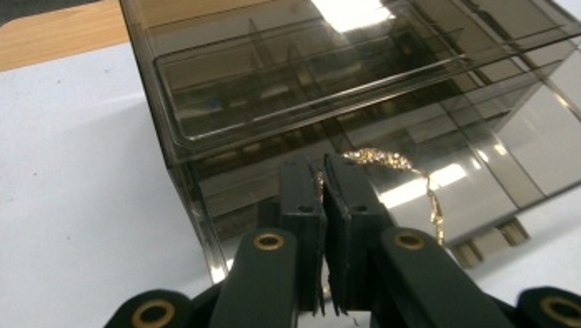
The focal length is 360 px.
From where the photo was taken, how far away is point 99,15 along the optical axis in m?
0.356

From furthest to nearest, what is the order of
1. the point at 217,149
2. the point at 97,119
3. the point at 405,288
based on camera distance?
1. the point at 97,119
2. the point at 217,149
3. the point at 405,288

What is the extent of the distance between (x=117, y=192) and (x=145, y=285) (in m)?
0.068

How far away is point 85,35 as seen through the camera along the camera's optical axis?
0.340m

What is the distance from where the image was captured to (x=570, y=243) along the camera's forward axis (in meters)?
0.251

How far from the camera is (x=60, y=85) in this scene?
284 mm

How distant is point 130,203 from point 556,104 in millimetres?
289

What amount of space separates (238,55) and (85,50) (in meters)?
0.231

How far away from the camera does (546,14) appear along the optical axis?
208 millimetres

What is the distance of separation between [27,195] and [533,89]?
1.115 ft

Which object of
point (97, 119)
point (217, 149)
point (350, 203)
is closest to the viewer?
point (350, 203)

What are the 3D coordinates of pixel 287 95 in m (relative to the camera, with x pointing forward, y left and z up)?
(0.167, 0.002, 0.032)

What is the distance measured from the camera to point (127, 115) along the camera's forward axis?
275mm

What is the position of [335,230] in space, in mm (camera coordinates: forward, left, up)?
(85, -10, -15)

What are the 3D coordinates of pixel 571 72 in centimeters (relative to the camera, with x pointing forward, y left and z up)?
(21.4, -16.3, 5.3)

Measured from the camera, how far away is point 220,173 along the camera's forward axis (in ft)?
0.526

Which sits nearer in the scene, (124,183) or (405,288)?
(405,288)

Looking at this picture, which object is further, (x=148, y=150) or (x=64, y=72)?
(x=64, y=72)

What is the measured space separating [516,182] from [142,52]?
10.46 inches

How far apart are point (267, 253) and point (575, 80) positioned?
23.1 centimetres

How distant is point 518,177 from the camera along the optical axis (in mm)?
272

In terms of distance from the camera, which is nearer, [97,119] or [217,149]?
[217,149]

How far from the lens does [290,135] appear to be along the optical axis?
0.164 meters
